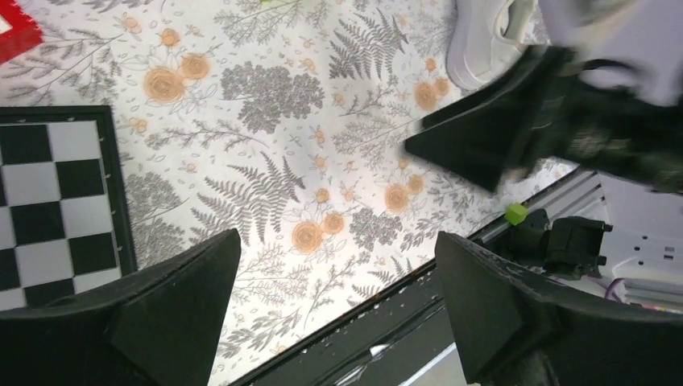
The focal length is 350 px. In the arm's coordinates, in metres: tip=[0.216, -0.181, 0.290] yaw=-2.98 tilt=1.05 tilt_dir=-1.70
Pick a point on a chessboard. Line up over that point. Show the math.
Chessboard: pixel (67, 252)
Spot straight below the gripper: (230, 236)
Offset right in the picture ~ -0.147 m
Offset up in the picture ~ -0.015 m
Picture right, in the arm's axes = (cos(yaw), sin(yaw)) = (cos(-2.98), sin(-2.98)) = (-0.987, -0.161)
Picture up, in the arm's axes = (-sin(yaw), cos(yaw)) = (0.161, -0.987)
Move = offset right * picture right + offset up * picture up = -0.147 * (-0.987, -0.161) + (-0.015) * (0.161, -0.987) = (0.143, 0.038) m
Target = tip + move = (0.216, -0.181) + (0.143, 0.038) = (0.359, -0.143) m
Length of the move = sqrt(0.143**2 + 0.038**2) = 0.148 m
Lined up already (within 0.02 m)? 0.148 >= 0.02, so no
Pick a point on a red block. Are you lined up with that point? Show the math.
Red block: pixel (20, 31)
Spot straight below the gripper: (230, 236)
Offset right in the picture ~ -0.190 m
Offset up in the picture ~ 0.178 m
Picture right, in the arm's axes = (cos(yaw), sin(yaw)) = (cos(-2.98), sin(-2.98)) = (-0.987, -0.161)
Picture up, in the arm's axes = (-sin(yaw), cos(yaw)) = (0.161, -0.987)
Move = offset right * picture right + offset up * picture up = -0.190 * (-0.987, -0.161) + 0.178 * (0.161, -0.987) = (0.216, -0.145) m
Target = tip + move = (0.216, -0.181) + (0.216, -0.145) = (0.432, -0.326) m
Length of the move = sqrt(0.216**2 + (-0.145)**2) = 0.260 m
Lined up (within 0.02 m)? 0.260 >= 0.02, so no
